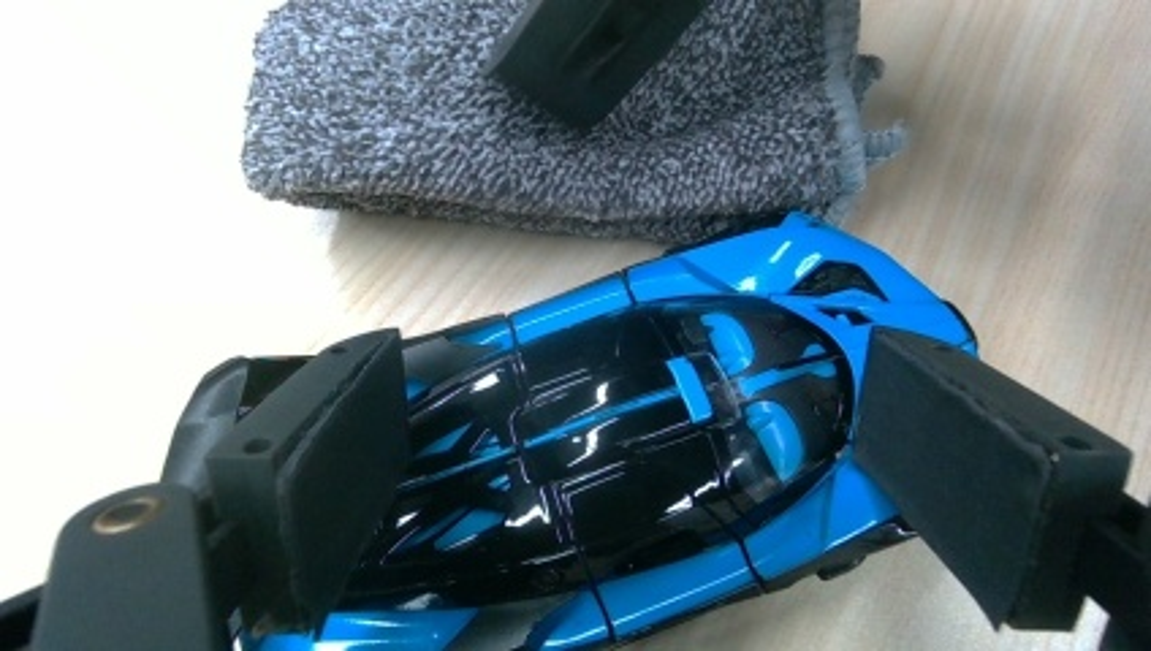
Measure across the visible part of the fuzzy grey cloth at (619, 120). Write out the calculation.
True span ~ 13.4 cm
Opposite edges: (248, 120), (859, 120)
Apparent span = 859 - 248 = 611 px
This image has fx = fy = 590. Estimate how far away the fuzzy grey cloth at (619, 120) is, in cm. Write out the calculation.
Distance = focal length * true span / apparent span = 590 * 13.4 / 611 = 12.9 cm
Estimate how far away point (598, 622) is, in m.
0.091
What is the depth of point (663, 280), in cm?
11.6
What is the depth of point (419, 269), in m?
0.151
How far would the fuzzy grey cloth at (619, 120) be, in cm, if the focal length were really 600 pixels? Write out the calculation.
Distance = focal length * true span / apparent span = 600 * 13.4 / 611 = 13.2 cm
